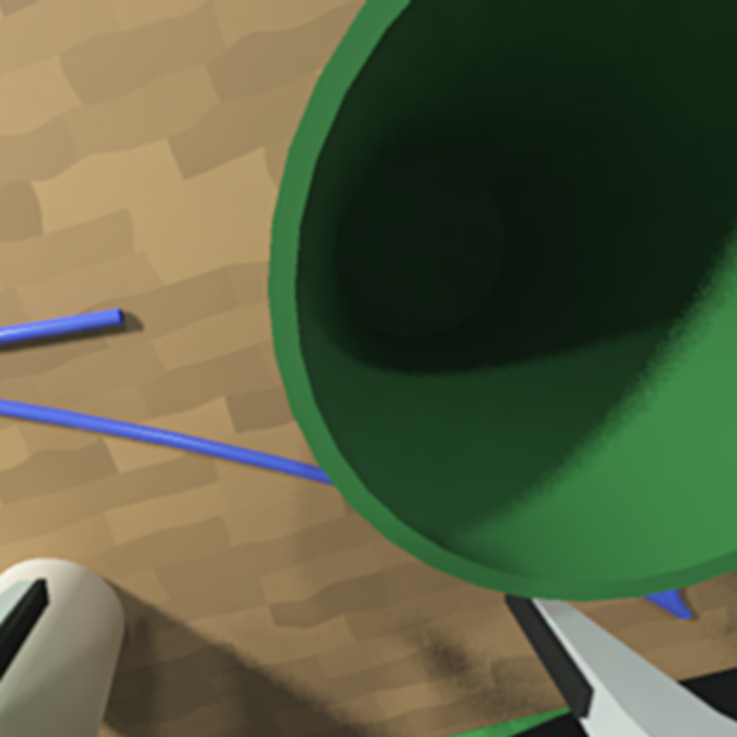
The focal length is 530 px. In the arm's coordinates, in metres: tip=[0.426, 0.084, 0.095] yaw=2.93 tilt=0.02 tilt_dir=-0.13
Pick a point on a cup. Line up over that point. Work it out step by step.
Cup: pixel (38, 700)
Spot straight below the gripper: (283, 466)
Offset right in the image ~ -0.064 m
Offset up in the image ~ -0.043 m
Image right, in the arm's axes = (cos(yaw), sin(yaw)) = (cos(2.93), sin(2.93)) = (-0.978, 0.210)
Image up, in the arm's axes = (-sin(yaw), cos(yaw)) = (-0.210, -0.978)
Move = offset right * image right + offset up * image up = -0.064 * (-0.978, 0.210) + (-0.043) * (-0.210, -0.978) = (0.072, 0.029) m
New position = tip + move = (0.426, 0.084) + (0.072, 0.029) = (0.498, 0.113) m
Distance to move = sqrt(0.072**2 + 0.029**2) = 0.078 m
Lined up already (within 0.02 m)? 0.078 >= 0.02, so no
